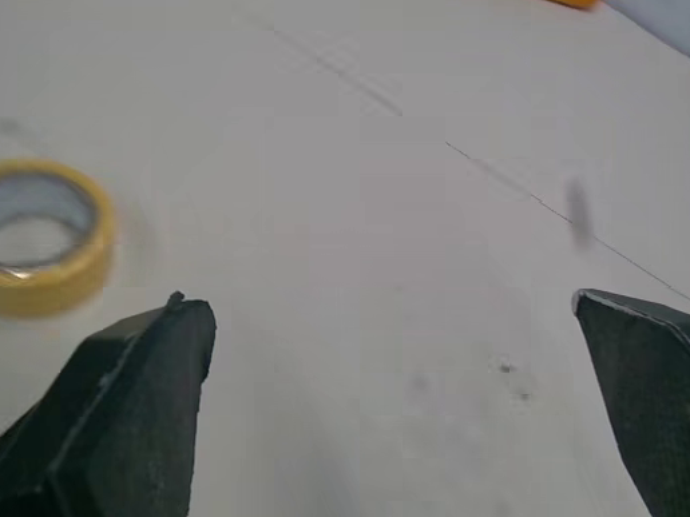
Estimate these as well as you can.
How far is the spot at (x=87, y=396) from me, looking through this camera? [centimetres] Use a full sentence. Looking through the camera, the spot at (x=87, y=396) is about 6.2 centimetres away.
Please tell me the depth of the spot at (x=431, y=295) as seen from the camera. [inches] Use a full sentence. Looking through the camera, the spot at (x=431, y=295) is about 8.8 inches away.
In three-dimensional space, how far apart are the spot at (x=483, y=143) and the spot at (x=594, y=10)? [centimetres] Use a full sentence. The 3D distance between the spot at (x=483, y=143) and the spot at (x=594, y=10) comes to 35.5 centimetres.
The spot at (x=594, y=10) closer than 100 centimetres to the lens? Yes.
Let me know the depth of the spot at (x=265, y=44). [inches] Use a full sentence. The z-distance from the camera to the spot at (x=265, y=44) is 11.6 inches.
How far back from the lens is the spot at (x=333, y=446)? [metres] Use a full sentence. The spot at (x=333, y=446) has a depth from the camera of 0.164 metres.
